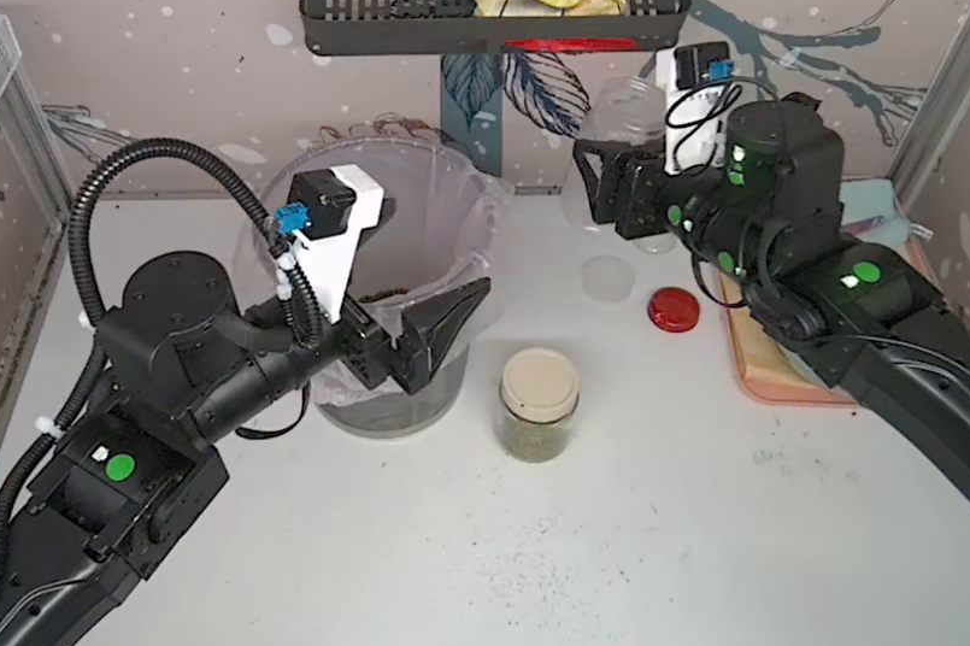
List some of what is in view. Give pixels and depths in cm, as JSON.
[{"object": "jar with beige lid", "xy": [540, 386], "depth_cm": 90.8}, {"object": "metal mesh trash bin", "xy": [418, 413], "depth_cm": 96.5}]
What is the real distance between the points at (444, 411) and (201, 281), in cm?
56.1
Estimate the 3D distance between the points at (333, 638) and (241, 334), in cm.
51.6
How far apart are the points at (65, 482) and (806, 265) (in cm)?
45.5
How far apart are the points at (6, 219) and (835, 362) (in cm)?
104.2
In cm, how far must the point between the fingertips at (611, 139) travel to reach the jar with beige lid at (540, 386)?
28.7
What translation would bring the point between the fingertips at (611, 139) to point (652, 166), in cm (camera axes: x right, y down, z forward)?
1.0, 3.5, -10.1
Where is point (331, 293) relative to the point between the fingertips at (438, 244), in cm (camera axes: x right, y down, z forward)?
-6.5, 3.2, -8.0
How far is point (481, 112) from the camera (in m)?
1.206
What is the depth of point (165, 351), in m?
0.449
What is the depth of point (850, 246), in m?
0.577
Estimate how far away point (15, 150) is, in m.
1.179
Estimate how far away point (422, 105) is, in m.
1.190
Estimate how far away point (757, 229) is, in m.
0.570
